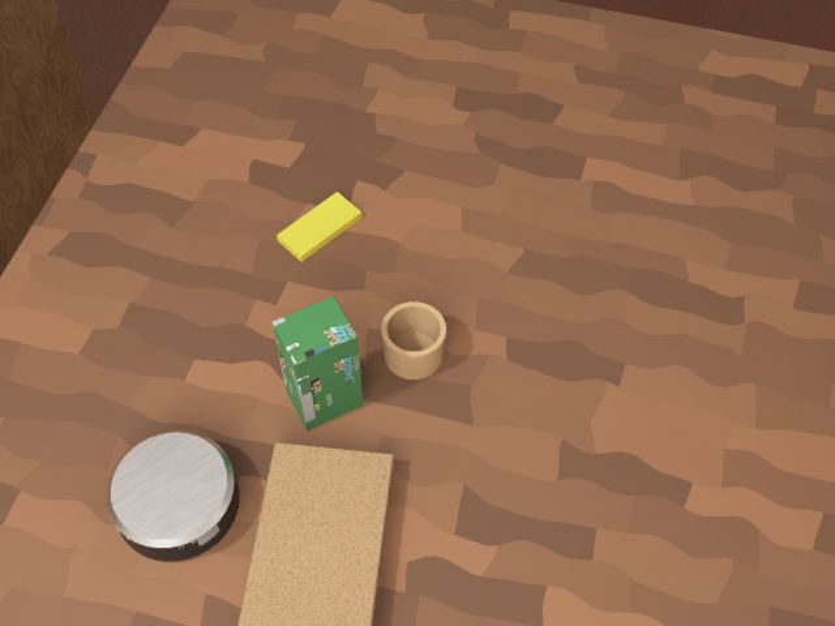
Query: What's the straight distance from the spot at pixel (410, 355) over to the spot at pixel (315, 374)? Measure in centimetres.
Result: 8.2
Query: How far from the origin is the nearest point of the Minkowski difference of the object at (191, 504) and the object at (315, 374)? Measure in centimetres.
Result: 6.0
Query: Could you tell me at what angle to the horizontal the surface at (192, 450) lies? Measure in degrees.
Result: 0
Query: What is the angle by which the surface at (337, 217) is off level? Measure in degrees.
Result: 0
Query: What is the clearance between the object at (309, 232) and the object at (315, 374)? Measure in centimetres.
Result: 10.5
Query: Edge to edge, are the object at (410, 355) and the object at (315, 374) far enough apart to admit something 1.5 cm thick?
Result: yep
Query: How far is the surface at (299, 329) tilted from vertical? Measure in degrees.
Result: 90
